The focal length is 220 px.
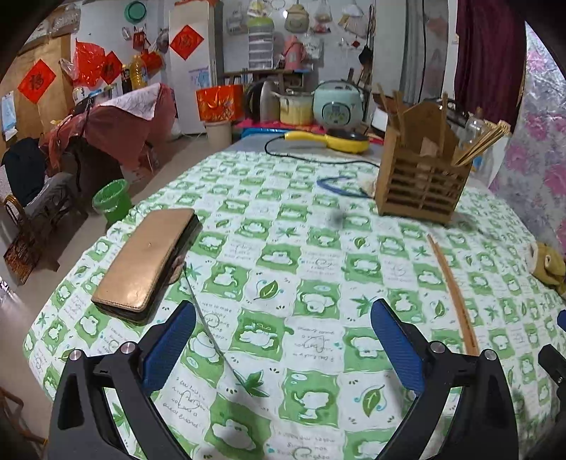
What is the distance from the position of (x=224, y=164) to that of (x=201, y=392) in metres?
0.478

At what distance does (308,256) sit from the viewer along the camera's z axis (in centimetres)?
24.6

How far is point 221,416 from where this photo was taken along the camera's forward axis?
0.109 meters

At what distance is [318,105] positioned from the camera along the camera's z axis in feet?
2.516

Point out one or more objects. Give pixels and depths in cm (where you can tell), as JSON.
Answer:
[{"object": "tan wallet-like case", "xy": [144, 262], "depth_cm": 20.0}, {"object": "yellow electric pan", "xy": [339, 142], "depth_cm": 60.0}, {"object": "thin metal skewer", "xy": [204, 323], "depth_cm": 17.3}, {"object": "blue cable", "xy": [330, 188]}]

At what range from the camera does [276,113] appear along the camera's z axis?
89.9 centimetres

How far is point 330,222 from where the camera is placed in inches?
11.83

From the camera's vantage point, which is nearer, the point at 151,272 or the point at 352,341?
the point at 352,341

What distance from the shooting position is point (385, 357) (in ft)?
0.497

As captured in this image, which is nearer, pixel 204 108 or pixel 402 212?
pixel 402 212

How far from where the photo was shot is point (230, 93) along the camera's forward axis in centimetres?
151.2

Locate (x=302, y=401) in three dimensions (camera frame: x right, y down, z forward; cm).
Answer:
(1.3, 11.5, 12.6)

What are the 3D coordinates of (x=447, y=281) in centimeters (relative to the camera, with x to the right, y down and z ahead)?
(20.5, 5.1, 21.3)

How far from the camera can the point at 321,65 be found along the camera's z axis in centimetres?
170.9

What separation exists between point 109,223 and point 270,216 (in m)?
1.282

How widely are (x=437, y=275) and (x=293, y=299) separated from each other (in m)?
0.186

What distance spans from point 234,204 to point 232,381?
10.21 inches
